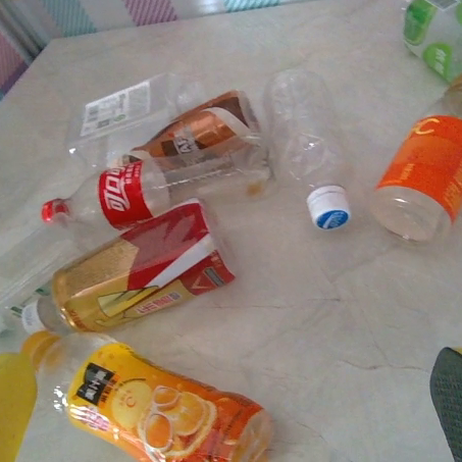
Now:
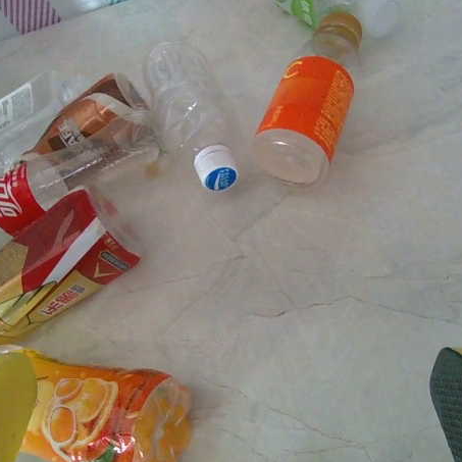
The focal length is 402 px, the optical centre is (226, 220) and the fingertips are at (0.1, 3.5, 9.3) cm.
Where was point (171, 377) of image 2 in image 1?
[264, 410]
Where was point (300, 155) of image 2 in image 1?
[420, 215]
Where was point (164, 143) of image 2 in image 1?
[278, 170]
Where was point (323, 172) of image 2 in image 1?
[438, 234]
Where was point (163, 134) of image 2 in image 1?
[280, 162]
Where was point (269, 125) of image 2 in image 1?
[397, 182]
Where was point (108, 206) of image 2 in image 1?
[214, 222]
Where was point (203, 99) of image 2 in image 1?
[326, 137]
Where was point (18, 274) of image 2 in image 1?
[126, 272]
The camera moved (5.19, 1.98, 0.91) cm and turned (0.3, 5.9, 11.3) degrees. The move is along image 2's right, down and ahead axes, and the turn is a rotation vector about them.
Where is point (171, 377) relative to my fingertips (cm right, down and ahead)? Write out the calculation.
In image 1: (264, 410)
Lens distortion: small
Corrected for the turn = (264, 410) rotated by (-0.3, -5.9, -11.3) degrees = (259, 404)
Parallax in x = 259 − 171 = 88 px
Pixels from centre = 259 − 226 = 33 px
Depth = (focal length × move right − pixels from centre × move ahead) / parallax = (402 × 5.19 − 33 × 0.91) / 88 = (2086.38 − 30.03) / 88 = 2056.35 / 88 = 23.4 cm
Right of the camera = (x − centre x) × depth / focal length = (171 − 226) × 23.4 / 402 = -3.2 cm
Down from the camera = (y − centre y) × depth / focal length = (377 − 220) × 23.4 / 402 = 9.1 cm
Offset = (right, down, depth) − fingertips = (-3.2, 9.1, 23.4) − (0.1, 3.5, 9.3) = (-3.3, 5.6, 14.1) cm
Between the fingers? no
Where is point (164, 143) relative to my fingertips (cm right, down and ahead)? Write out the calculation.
In image 1: (278, 170)
Lens distortion: small
Corrected for the turn = (278, 170) rotated by (-0.3, -5.9, -11.3) degrees = (226, 167)
Parallax in x = 226 − 164 = 62 px
Pixels from centre = 226 − 226 = 0 px
Depth = (focal length × move right − pixels from centre × move ahead) / parallax = (402 × 5.19 − 0 × 0.91) / 62 = (2086.38 − 0) / 62 = 2086.38 / 62 = 33.7 cm
Right of the camera = (x − centre x) × depth / focal length = (164 − 226) × 33.7 / 402 = -5.2 cm
Down from the camera = (y − centre y) × depth / focal length = (143 − 220) × 33.7 / 402 = -6.5 cm
Offset = (right, down, depth) − fingertips = (-5.2, -6.5, 33.7) − (0.1, 3.5, 9.3) = (-5.3, -10.0, 24.4) cm
Between the fingers? no
